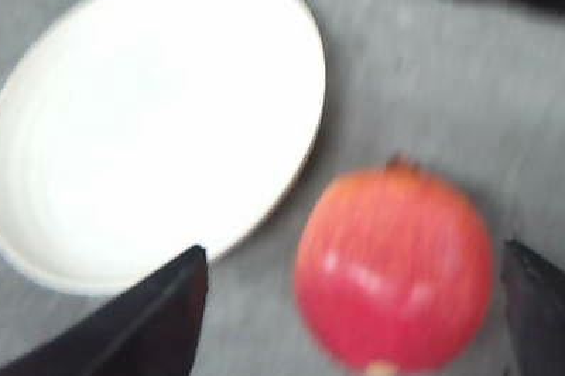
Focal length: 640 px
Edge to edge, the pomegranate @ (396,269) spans 3 inches.
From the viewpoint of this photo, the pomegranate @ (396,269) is 9 inches away.
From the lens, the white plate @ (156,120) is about 15 inches away.
